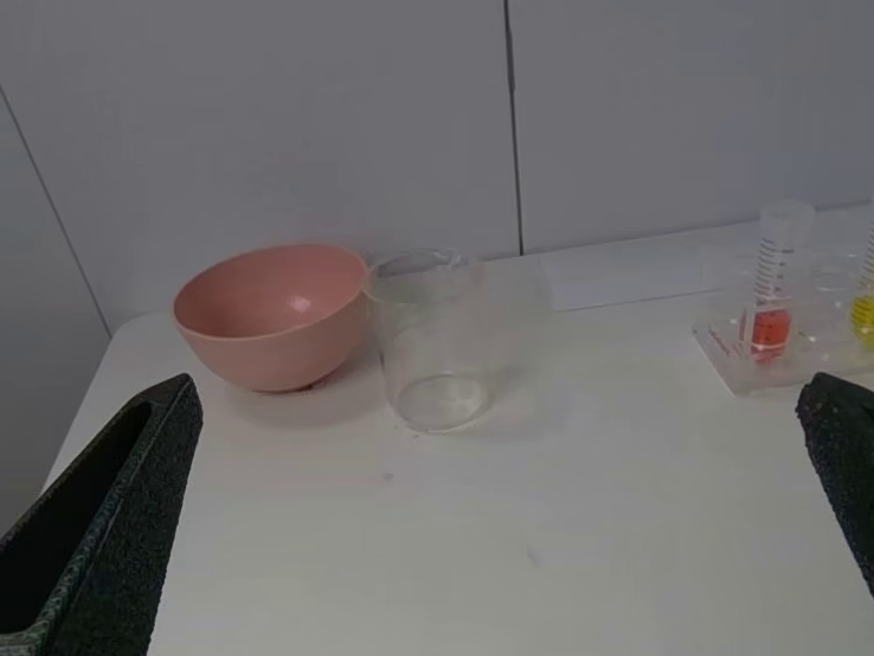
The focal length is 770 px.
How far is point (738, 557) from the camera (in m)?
0.412
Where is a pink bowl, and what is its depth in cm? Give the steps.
Location: (269, 312)
Opposite edges: (177, 323), (368, 314)
Size in the image = sqrt((368 - 177)^2 + (323 - 314)^2) = 191 px
Actual size ≈ 14.1 cm
Distance = focal length * actual size / size in the image = 770 * 14.1 / 191 = 56.8 cm
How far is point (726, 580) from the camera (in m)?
0.402
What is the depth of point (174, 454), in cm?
10.9
